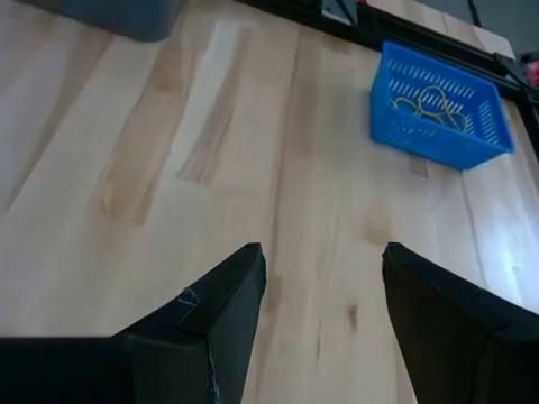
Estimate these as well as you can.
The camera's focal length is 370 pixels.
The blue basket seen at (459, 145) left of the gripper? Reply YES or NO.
NO.

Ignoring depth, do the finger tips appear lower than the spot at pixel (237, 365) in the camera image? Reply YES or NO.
NO.

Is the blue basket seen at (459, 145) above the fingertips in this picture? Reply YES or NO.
YES.

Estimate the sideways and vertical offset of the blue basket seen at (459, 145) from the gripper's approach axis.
You'd move 6.3 inches right and 1.0 inches down.

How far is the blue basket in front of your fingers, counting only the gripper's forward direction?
11.0 inches more.

